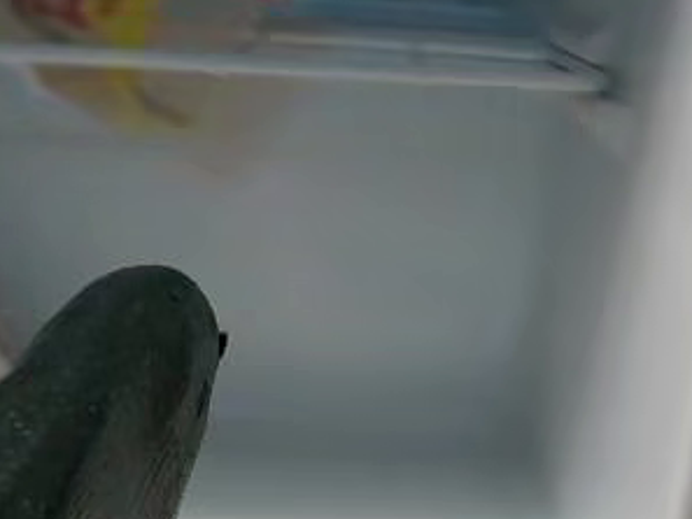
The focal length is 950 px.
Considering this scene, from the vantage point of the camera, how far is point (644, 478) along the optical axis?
266mm

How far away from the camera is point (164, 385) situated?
84mm

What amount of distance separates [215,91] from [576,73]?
141 millimetres

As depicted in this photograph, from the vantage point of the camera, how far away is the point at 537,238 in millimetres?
398

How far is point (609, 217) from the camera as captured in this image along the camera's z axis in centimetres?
30.3

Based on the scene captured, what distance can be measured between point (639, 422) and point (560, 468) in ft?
0.295

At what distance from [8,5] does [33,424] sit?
0.292 meters

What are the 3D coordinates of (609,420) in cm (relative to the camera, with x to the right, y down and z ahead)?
(8.6, 5.2, 29.8)

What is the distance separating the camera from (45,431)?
6.9cm

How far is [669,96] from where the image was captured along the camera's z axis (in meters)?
0.251

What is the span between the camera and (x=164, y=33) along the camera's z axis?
30.9 centimetres

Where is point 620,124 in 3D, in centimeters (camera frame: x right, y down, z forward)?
(8.8, -4.3, 29.3)

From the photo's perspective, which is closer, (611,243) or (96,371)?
(96,371)

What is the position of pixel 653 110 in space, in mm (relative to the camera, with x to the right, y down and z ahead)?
(88, -43, 263)

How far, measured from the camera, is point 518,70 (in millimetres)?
333

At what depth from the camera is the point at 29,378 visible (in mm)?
76

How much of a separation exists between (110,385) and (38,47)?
256mm

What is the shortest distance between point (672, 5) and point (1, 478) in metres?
0.231
